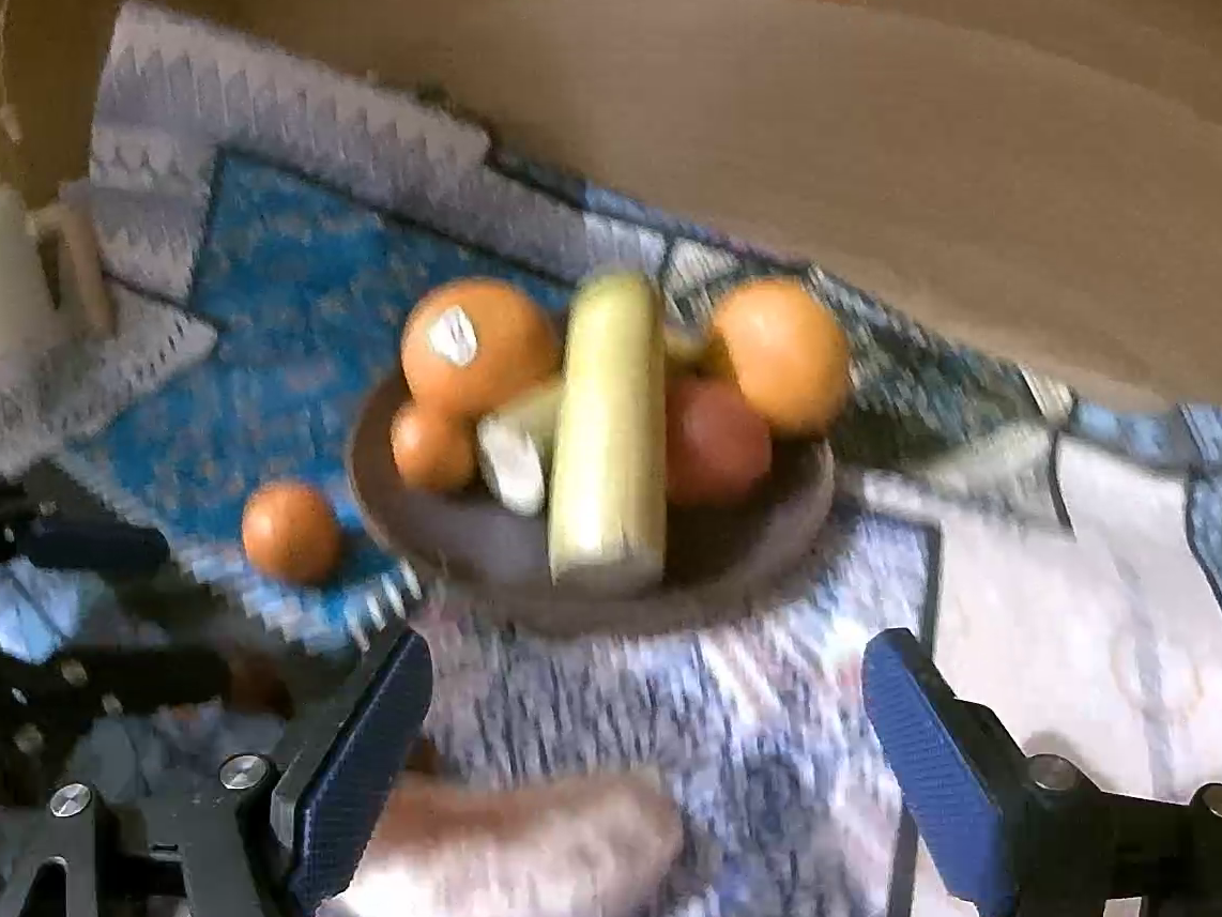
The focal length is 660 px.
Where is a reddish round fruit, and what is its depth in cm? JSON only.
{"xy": [718, 440], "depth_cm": 22.4}
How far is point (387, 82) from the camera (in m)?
0.35
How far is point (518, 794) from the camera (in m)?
0.15
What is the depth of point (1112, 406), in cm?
29.8
